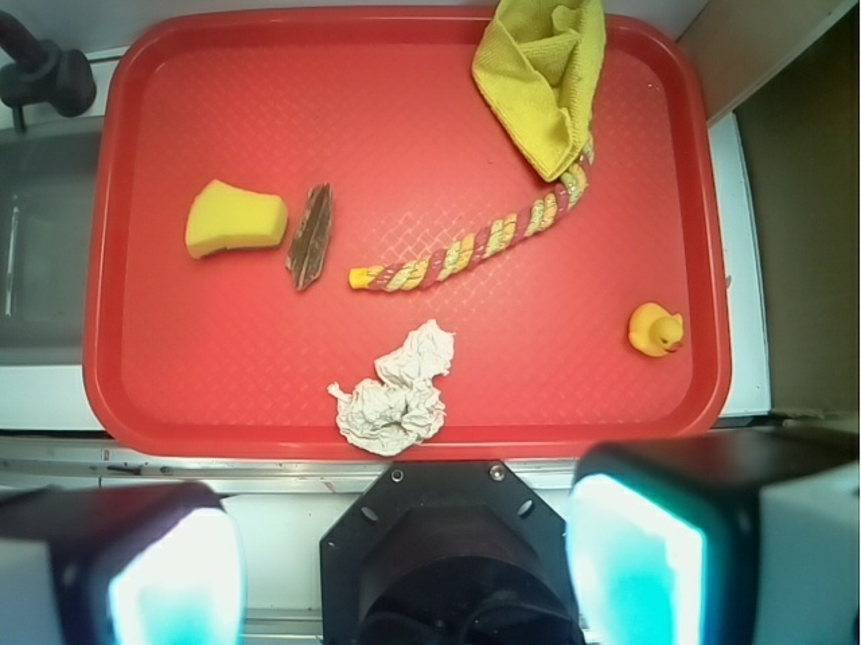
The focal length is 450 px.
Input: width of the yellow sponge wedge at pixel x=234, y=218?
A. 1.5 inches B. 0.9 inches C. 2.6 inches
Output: A.
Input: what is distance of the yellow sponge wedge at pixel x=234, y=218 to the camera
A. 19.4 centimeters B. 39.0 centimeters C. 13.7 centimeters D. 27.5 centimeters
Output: D.
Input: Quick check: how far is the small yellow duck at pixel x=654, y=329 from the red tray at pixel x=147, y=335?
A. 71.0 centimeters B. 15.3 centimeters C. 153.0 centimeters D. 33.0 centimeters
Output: D.
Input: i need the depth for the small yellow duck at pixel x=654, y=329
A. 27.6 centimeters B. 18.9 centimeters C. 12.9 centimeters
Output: A.
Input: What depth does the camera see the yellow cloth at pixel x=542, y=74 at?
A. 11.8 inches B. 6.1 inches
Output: A.
